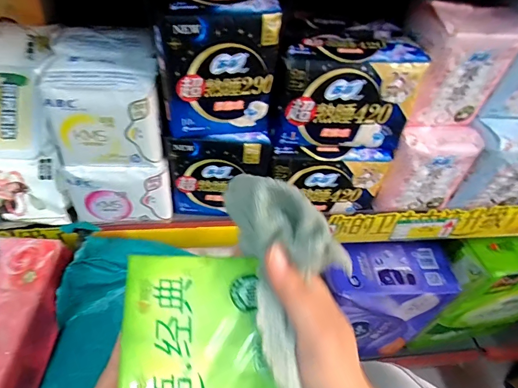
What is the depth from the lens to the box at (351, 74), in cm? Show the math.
Edges: (277, 81), (421, 80)
Real size across the line of sight ≈ 15.6 cm
Size in pixels = √((421 − 277)² + (81 − 80)²) = 144 px
Focal length ≈ 350 px
Distance from the camera = focal length × real size / size in pixels = 350 × 15.6 / 144 = 37.9 cm
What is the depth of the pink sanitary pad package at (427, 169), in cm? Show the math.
Edges: (373, 209), (479, 134)
Real size across the line of sight ≈ 15.9 cm
Size in pixels = √((479 − 373)² + (209 − 134)²) = 130 px
Distance from the camera = focal length × real size / size in pixels = 350 × 15.9 / 130 = 42.8 cm
